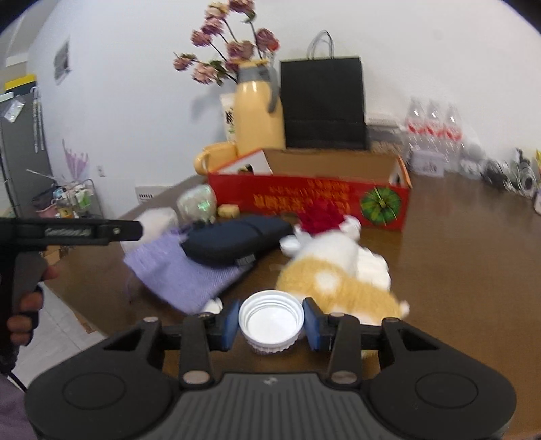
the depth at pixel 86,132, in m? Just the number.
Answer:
1.276
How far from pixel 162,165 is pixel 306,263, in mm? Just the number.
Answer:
1191
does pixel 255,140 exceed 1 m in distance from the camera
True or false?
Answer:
False
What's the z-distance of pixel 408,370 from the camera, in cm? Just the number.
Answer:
5.4
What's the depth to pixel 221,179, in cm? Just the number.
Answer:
40.7
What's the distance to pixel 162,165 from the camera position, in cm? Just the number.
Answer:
114.9
